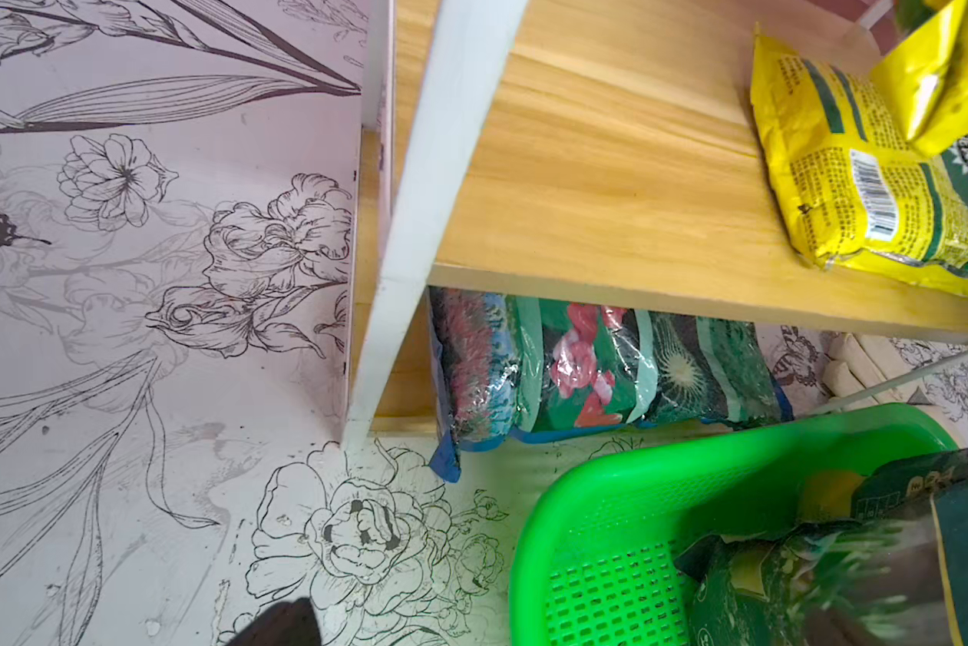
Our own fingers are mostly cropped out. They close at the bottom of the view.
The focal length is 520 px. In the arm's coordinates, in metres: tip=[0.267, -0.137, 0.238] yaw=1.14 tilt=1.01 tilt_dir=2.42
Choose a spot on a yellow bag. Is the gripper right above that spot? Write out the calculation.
Yellow bag: pixel (893, 213)
Spot straight below the gripper: (383, 630)
Gap right in the picture ≈ 0.137 m
Gap up in the picture ≈ 0.133 m
Picture right, in the arm's axes = (cos(yaw), sin(yaw)) = (cos(1.14), sin(1.14)) = (0.418, 0.909)
Picture up, in the arm's axes = (-sin(yaw), cos(yaw)) = (-0.909, 0.418)
Move = gap right × picture right + gap up × picture up = 0.137 × (0.418, 0.909) + 0.133 × (-0.909, 0.418) = (-0.064, 0.180) m
Goal = tip + move = (0.267, -0.137) + (-0.064, 0.180) = (0.203, 0.043) m
Length of the move = √((-0.064)² + 0.180²) = 0.191 m
Lined up (within 0.02 m)? 0.191 ≥ 0.02, so no
